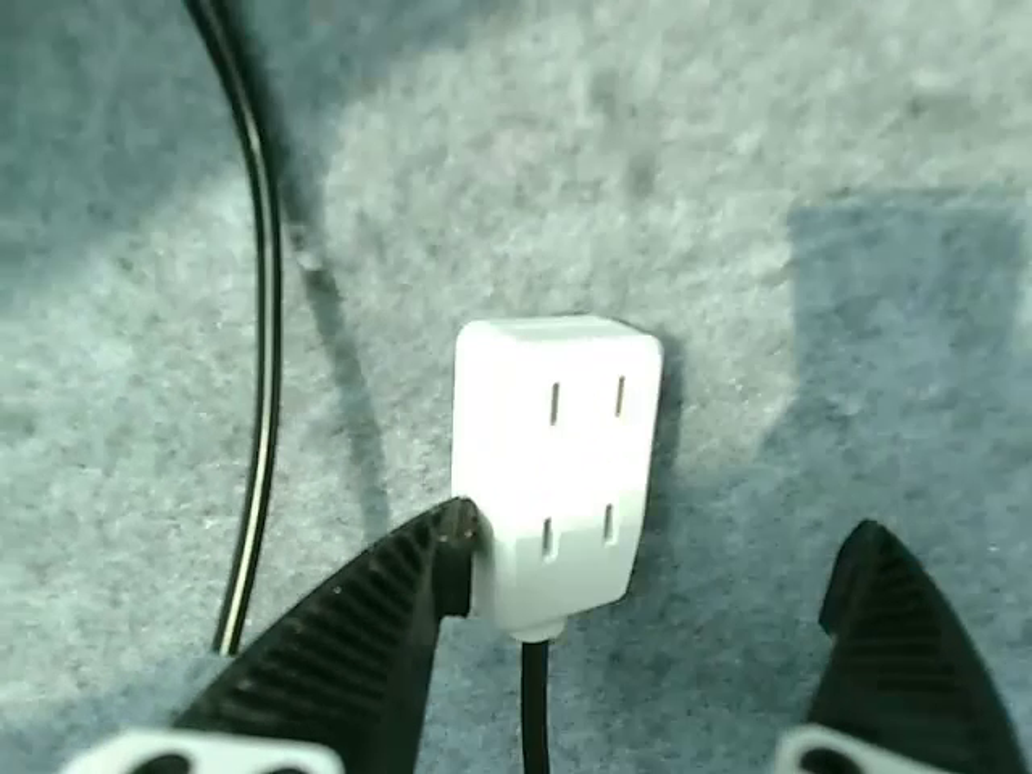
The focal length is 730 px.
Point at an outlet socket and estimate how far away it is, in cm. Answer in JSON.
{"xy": [557, 468], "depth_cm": 11.4}
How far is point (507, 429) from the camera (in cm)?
11.1
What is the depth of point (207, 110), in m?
0.114
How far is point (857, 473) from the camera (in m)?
0.140
